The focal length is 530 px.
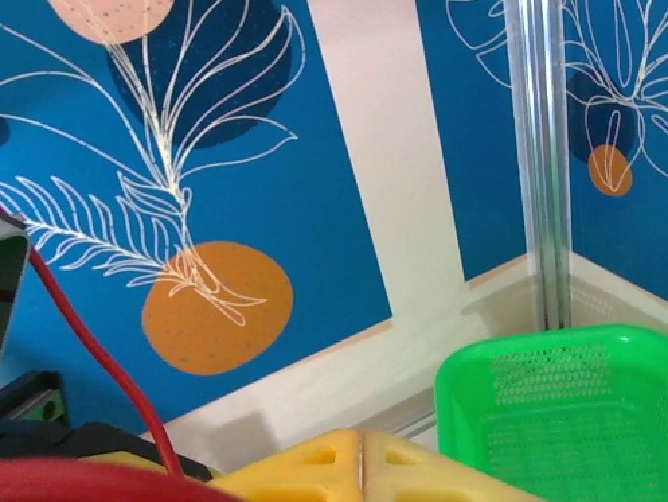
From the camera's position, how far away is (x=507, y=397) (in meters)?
0.637

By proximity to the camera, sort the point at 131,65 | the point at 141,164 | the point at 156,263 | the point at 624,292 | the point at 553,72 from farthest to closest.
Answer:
1. the point at 624,292
2. the point at 553,72
3. the point at 156,263
4. the point at 141,164
5. the point at 131,65

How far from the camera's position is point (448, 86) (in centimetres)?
57.1

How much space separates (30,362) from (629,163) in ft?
2.096

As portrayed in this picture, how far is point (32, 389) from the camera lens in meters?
0.170

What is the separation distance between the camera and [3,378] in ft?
1.713

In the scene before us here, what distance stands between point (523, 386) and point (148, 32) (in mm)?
550

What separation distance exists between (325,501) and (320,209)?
51.2cm

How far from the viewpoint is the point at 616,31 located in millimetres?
490

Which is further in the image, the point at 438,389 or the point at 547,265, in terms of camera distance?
the point at 547,265

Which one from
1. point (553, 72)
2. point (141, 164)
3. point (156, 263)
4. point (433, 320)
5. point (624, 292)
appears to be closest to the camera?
point (141, 164)

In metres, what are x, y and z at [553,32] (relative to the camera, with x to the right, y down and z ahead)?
(0.231, -0.229, 0.551)

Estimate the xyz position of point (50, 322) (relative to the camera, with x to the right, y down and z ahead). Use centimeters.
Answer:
(-27.6, 7.0, 52.0)

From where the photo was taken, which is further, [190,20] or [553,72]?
[553,72]

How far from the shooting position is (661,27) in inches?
17.59

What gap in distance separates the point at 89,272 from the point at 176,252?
83 mm

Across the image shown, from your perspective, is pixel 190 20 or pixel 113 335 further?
pixel 113 335

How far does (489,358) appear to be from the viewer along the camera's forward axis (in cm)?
61.7

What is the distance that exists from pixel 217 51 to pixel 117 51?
0.271 feet

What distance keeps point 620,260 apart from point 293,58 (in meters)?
0.432

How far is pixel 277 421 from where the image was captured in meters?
0.668

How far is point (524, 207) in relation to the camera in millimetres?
673

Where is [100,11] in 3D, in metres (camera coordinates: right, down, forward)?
(-0.190, -0.194, 0.439)
